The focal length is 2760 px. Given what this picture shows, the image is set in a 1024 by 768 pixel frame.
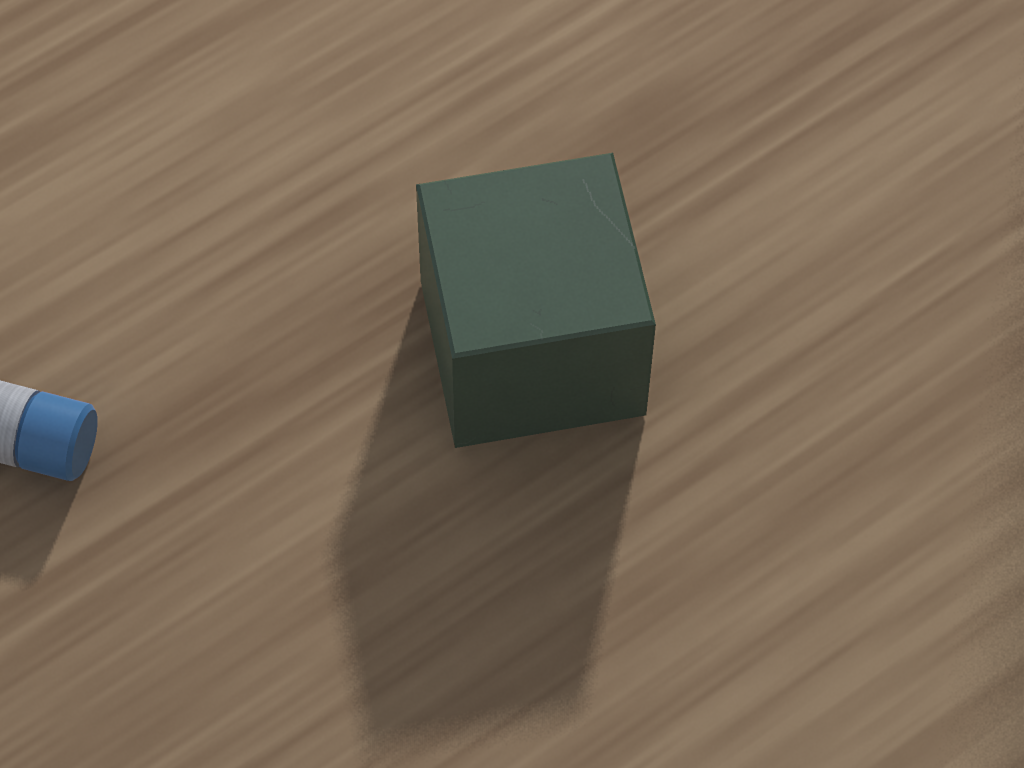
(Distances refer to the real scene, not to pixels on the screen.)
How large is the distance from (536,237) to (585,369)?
2.8cm

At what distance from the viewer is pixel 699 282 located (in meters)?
0.592

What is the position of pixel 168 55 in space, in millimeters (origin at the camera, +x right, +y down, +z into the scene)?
(-77, -74, 619)

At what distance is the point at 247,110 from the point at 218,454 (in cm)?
8.5

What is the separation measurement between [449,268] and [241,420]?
61mm

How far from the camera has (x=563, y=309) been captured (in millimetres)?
543

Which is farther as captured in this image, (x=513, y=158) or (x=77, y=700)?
(x=513, y=158)

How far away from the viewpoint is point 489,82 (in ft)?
2.021

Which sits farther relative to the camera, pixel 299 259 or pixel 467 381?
pixel 299 259

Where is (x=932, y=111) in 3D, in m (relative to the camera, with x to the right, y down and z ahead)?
(0.093, -0.060, 0.613)

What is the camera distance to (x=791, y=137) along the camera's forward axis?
610mm

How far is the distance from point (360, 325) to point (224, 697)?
0.088 meters

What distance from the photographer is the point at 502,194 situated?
555mm

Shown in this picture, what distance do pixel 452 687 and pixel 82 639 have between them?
0.075 m

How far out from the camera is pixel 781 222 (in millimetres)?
600

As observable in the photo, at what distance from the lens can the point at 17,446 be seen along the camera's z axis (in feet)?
1.834

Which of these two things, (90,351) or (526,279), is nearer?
(526,279)

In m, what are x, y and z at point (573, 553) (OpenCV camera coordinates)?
(0.013, 0.035, 0.563)

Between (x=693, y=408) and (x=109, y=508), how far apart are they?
0.123 meters

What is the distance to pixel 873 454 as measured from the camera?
57.3 cm

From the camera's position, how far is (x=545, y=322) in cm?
54.1
